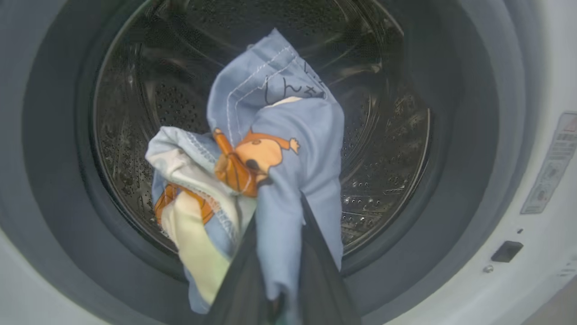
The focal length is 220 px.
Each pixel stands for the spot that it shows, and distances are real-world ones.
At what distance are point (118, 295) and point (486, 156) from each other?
28.3 cm

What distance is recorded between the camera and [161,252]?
0.24m

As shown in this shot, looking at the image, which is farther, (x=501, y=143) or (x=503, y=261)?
(x=503, y=261)

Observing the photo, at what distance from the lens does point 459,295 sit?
7.21 inches

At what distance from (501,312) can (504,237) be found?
0.318ft

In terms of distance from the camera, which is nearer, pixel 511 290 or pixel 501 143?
pixel 501 143

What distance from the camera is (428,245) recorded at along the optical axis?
0.18 m

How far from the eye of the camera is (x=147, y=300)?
18.3 cm

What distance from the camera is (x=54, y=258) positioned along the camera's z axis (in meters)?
0.13

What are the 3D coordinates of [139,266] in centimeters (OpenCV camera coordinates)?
(-13.8, 10.2, 19.8)

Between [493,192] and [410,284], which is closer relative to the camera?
[493,192]

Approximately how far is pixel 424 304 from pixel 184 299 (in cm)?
22.4

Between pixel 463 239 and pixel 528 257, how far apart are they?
7.6 centimetres

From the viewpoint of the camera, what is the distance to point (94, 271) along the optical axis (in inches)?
6.04

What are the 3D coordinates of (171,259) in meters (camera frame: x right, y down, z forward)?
(-0.131, 0.115, 0.240)

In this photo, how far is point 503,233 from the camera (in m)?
0.15

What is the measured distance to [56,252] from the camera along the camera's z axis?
0.13 metres

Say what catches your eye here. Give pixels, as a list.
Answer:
- grey gasket (473,136)
- drum (383,136)
